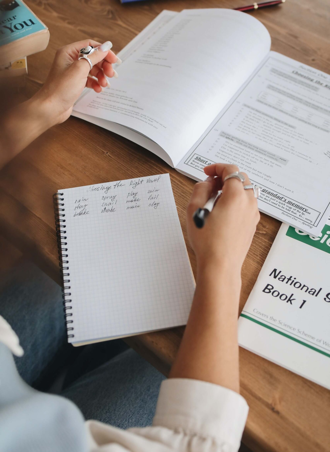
Prompt: In the real world, how wide is the spiral notebook? (Unit: centimeters)
Response: Maybe 15.0 centimetres.

Prompt: how long the spiral wire binding is? (Unit: centimeters)
Response: Around 17.4 centimetres, longest side.

Prompt: At what distance from the camera does the spiral wire binding appear? (Unit: centimeters)
Response: The depth is 53.9 centimetres.

Prompt: Which of the workbook page seen at x=181, y=77 and the spiral notebook is the camera farther from?
Response: The workbook page is farther.

Prompt: Would you mind estimating how wide the spiral wire binding is? (Unit: centimeters)
Response: Roughly 1.0 centimetres.

